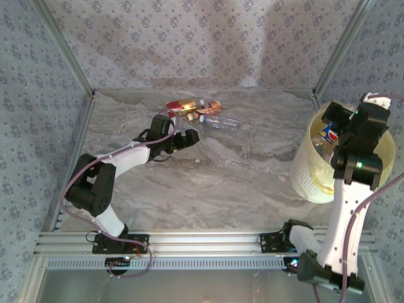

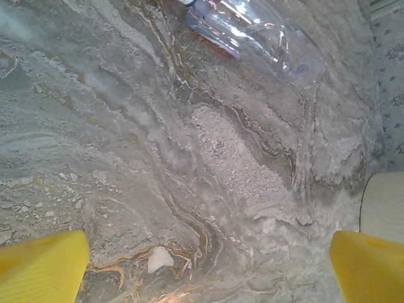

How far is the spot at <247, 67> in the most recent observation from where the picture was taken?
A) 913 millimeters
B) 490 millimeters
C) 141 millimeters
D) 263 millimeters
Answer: D
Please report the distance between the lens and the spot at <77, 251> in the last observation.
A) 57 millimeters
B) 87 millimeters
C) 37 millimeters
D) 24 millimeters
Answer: B
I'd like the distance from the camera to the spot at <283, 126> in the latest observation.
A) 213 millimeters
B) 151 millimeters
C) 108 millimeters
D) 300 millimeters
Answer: D
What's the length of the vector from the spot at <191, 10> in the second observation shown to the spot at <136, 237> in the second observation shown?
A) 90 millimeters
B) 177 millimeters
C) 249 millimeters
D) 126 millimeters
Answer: B
